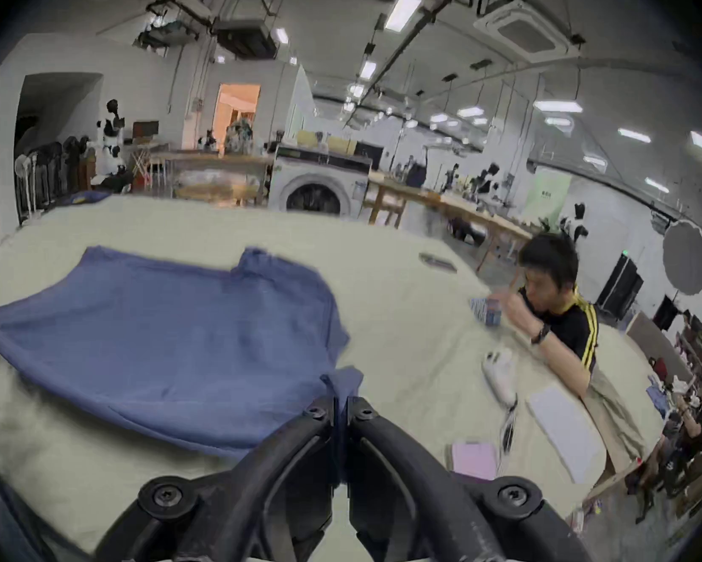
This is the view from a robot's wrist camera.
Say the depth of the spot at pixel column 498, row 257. 3.926 m.
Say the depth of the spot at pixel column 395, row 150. 7.157 m.
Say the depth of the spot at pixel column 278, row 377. 0.306 m.
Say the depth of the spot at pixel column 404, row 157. 7.232 m.
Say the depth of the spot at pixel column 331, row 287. 0.544 m.
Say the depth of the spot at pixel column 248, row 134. 1.412 m.
